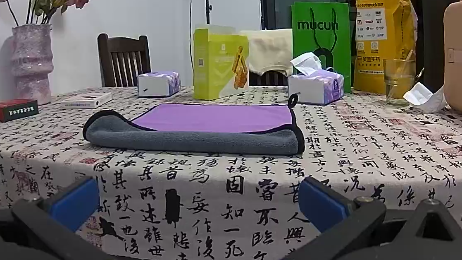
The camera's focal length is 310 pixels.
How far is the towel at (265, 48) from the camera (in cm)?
185.2
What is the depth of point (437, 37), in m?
0.647
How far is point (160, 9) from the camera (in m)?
1.961
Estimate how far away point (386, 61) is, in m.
0.642
